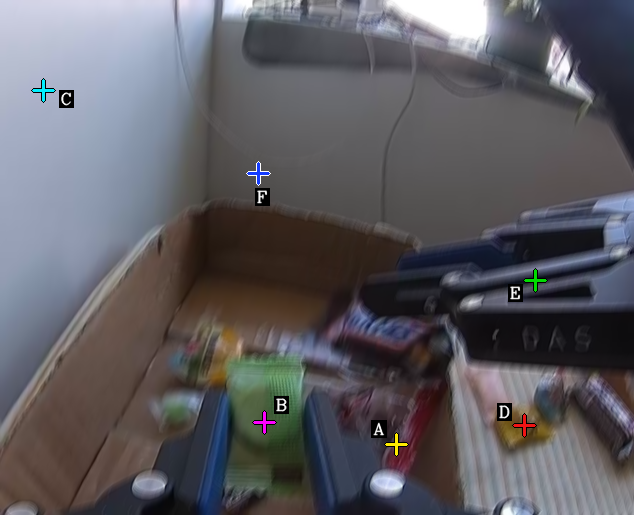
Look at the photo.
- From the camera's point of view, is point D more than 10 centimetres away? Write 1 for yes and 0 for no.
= 1
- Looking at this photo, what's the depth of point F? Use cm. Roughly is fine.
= 71
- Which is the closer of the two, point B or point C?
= point B
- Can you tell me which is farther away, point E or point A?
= point A
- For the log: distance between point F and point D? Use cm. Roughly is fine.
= 58
